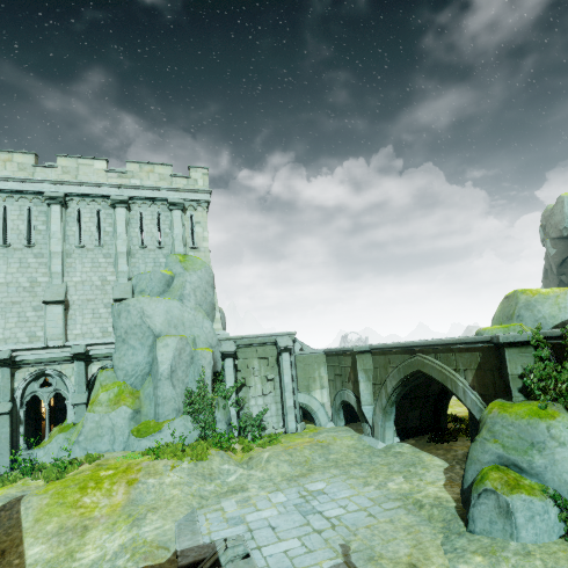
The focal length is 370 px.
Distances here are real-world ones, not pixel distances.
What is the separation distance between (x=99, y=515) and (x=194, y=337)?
9443 millimetres

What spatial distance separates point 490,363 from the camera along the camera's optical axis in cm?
1163

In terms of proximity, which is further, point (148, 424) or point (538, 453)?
point (148, 424)

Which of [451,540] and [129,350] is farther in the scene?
[129,350]

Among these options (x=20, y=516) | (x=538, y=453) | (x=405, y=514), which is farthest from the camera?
(x=20, y=516)

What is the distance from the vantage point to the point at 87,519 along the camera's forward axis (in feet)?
39.8

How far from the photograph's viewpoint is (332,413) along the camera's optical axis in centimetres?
2315

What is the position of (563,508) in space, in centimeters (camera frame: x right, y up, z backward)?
(665, -534, -813)

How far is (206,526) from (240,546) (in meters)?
2.49

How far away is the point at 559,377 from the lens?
30.3 feet

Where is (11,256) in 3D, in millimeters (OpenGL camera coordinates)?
(-14249, 1325, -20433)

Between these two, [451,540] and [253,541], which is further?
[253,541]

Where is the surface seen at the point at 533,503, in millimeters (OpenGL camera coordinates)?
(5824, -5136, -8030)

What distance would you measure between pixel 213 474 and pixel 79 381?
9310 mm

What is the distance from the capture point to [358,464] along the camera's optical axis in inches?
608

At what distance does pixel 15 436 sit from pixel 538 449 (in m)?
22.1

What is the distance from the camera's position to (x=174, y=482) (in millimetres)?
13958

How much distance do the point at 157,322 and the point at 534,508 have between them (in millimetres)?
17442

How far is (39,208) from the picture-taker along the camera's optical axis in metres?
21.4

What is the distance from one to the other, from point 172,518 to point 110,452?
294 inches

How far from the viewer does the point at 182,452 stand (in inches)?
622

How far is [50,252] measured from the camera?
20882 millimetres

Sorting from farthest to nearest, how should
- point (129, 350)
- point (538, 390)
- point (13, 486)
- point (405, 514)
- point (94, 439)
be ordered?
1. point (129, 350)
2. point (94, 439)
3. point (13, 486)
4. point (405, 514)
5. point (538, 390)
